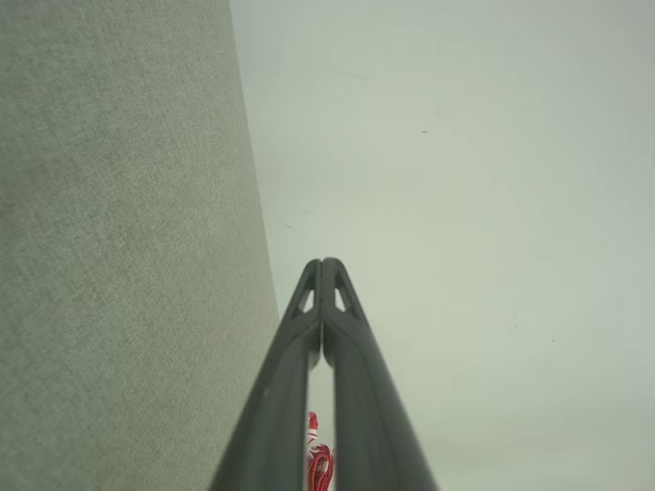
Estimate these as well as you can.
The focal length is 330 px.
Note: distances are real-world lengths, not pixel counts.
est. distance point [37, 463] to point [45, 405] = 27 mm
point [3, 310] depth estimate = 123 mm
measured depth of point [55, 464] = 140 mm
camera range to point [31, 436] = 132 mm
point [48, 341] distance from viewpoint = 137 mm
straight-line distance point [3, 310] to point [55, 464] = 78 mm
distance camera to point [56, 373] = 140 mm
